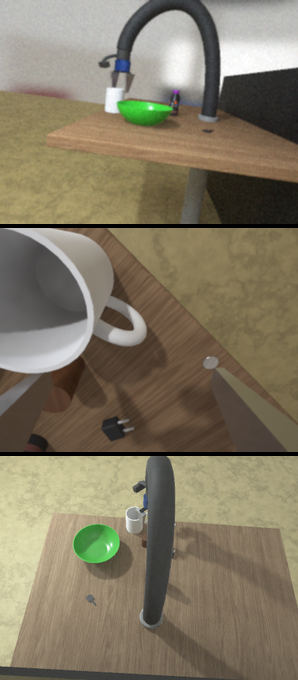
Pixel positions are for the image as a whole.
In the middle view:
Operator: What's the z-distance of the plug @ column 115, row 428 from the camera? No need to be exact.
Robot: 25 centimetres
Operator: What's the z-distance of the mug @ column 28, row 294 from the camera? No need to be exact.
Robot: 14 centimetres
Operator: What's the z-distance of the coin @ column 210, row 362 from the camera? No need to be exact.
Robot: 22 centimetres
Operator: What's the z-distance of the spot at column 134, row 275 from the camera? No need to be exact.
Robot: 17 centimetres
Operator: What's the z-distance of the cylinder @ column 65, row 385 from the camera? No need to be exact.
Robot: 16 centimetres
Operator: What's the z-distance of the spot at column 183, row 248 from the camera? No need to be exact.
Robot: 72 centimetres
